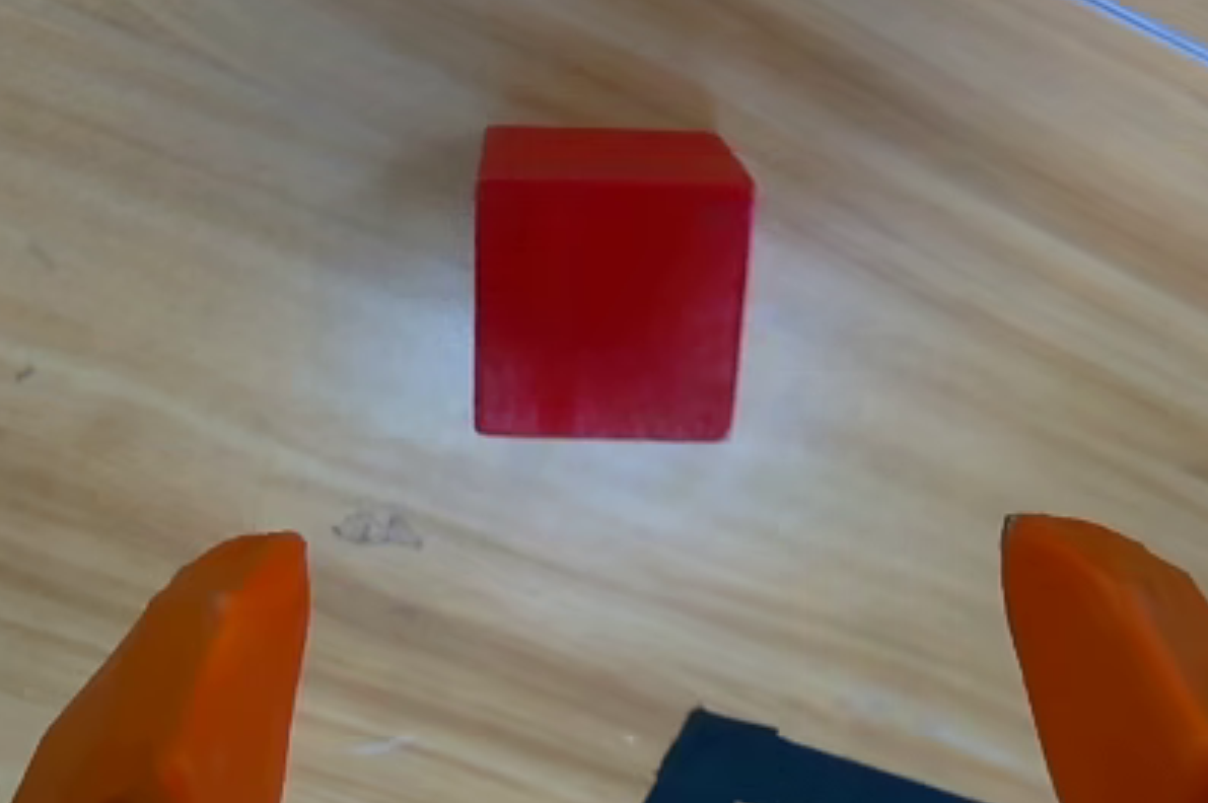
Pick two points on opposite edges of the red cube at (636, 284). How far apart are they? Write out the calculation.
Actual span: about 3.9 cm
Edge pixels: (476, 280), (747, 288)
Apparent span = sqrt((747 - 476)^2 + (288 - 280)^2) = 271 px
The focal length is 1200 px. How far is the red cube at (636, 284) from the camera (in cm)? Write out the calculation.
Distance from the camera = focal length * actual span / apparent span = 1200 * 3.9 / 271 = 17.3 cm
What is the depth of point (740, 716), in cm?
26.0
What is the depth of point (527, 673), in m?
0.25
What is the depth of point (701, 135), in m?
0.20
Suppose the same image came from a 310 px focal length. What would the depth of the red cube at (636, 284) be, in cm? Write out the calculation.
Distance from the camera = focal length * actual span / apparent span = 310 * 3.9 / 271 = 4.5 cm
